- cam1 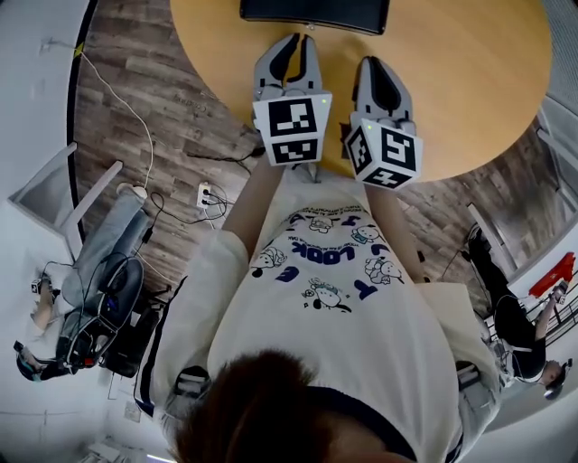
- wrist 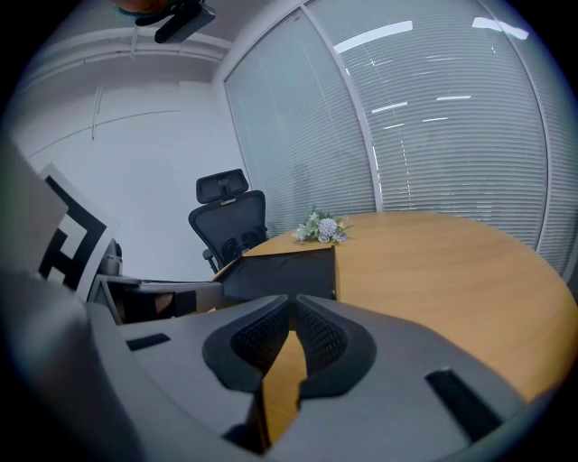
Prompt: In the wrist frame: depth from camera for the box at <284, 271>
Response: 0.234 metres

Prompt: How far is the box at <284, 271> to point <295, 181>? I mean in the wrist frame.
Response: 0.843 metres

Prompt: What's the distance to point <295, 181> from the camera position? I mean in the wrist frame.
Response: 0.957 metres

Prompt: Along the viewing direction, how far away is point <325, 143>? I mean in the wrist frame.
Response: 0.723 metres

